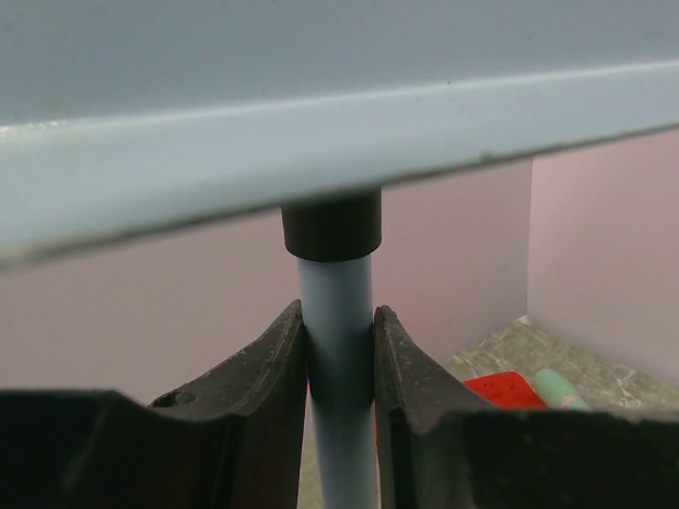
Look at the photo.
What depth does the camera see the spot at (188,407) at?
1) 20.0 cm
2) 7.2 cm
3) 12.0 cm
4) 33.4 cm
2) 7.2 cm

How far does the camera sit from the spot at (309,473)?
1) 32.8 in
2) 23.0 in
2) 23.0 in

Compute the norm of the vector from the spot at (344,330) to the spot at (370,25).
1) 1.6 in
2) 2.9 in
2) 2.9 in

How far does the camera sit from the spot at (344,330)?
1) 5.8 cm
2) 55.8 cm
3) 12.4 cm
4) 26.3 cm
3) 12.4 cm

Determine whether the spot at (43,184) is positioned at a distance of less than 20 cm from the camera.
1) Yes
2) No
1) Yes

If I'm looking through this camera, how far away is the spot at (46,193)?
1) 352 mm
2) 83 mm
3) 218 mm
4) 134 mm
2) 83 mm

